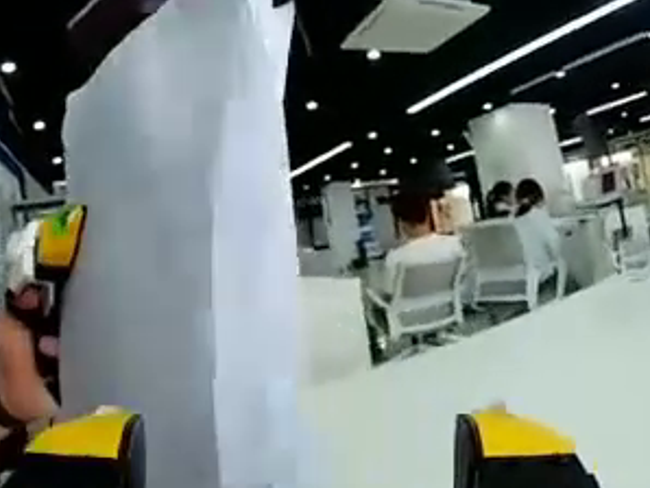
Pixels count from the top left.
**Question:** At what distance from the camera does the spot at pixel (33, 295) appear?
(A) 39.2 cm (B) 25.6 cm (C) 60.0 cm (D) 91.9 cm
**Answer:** (B) 25.6 cm

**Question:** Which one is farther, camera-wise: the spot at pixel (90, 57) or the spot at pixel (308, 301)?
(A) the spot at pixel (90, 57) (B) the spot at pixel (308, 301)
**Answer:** (B) the spot at pixel (308, 301)

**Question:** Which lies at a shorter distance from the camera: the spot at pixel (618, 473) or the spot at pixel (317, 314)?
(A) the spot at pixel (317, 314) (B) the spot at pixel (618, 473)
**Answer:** (B) the spot at pixel (618, 473)

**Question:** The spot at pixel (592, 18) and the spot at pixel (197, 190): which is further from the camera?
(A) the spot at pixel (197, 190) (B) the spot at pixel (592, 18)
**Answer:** (B) the spot at pixel (592, 18)

